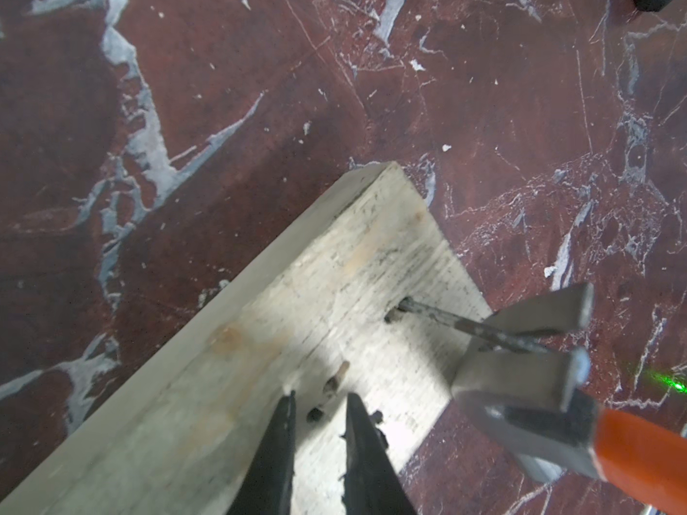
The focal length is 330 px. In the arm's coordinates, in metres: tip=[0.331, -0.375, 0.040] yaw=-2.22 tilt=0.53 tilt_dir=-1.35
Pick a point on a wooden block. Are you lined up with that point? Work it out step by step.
Wooden block: at (256, 360)
Spot straight below the gripper: (310, 395)
Gap right in the picture ≈ -0.017 m
Gap up in the picture ≈ 0.012 m
Picture right, in the arm's axes = (cos(yaw), sin(yaw)) = (cos(-2.22), sin(-2.22)) = (-0.605, -0.797)
Picture up, in the arm's axes = (-sin(yaw), cos(yaw)) = (0.797, -0.605)
Move = gap right * picture right + gap up * picture up = -0.017 * (-0.605, -0.797) + 0.012 * (0.797, -0.605) = (0.020, 0.006) m
New position = tip + move = (0.331, -0.375) + (0.020, 0.006) = (0.351, -0.369) m
Distance to move = sqrt(0.020^2 + 0.006^2) = 0.021 m
Lined up (within 0.02 m)? 0.021 >= 0.02, so no
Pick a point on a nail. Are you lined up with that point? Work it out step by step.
Nail: at (442, 320)
Spot straight below the gripper: (310, 395)
Gap right in the picture ≈ 0.041 m
Gap up in the picture ≈ 0.020 m
Picture right, in the arm's axes = (cos(yaw), sin(yaw)) = (cos(-2.22), sin(-2.22)) = (-0.605, -0.797)
Picture up, in the arm's axes = (-sin(yaw), cos(yaw)) = (0.797, -0.605)
Move = gap right * picture right + gap up * picture up = 0.041 * (-0.605, -0.797) + 0.020 * (0.797, -0.605) = (-0.009, -0.045) m
New position = tip + move = (0.331, -0.375) + (-0.009, -0.045) = (0.322, -0.420) m
Distance to move = sqrt((-0.009)^2 + (-0.045)^2) = 0.046 m
Lined up (within 0.02 m)? 0.046 >= 0.02, so no
